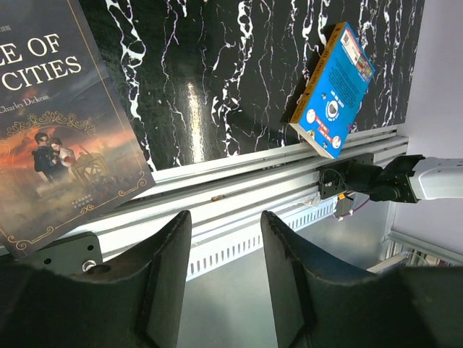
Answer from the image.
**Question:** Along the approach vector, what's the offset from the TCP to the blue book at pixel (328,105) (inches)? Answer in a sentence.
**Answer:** The approach-axis offset between the TCP and the blue book at pixel (328,105) is 13.0 inches.

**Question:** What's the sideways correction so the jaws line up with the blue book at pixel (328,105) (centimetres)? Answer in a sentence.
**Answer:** Lining my fingers up with the blue book at pixel (328,105) takes a sideways move of 16.7 centimetres to the right.

